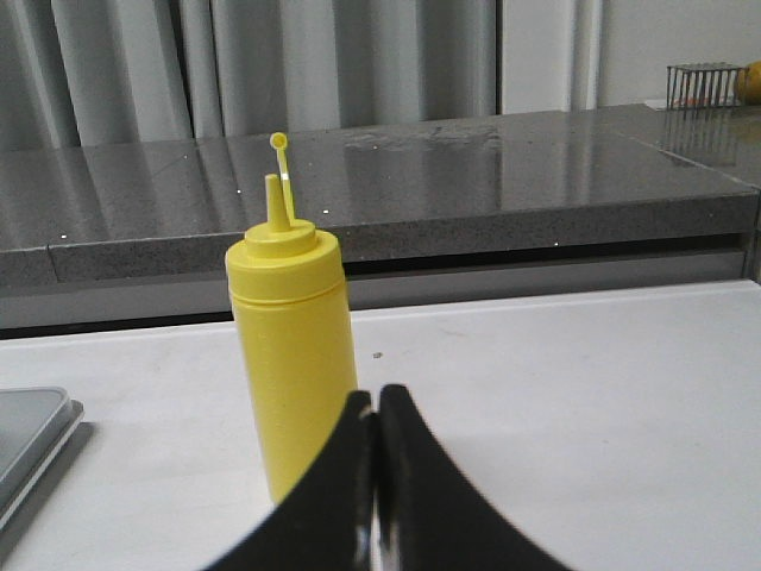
Measured from the fingertips, the tall yellow plastic squeeze bottle at x=287, y=280 is 18.5 centimetres away.
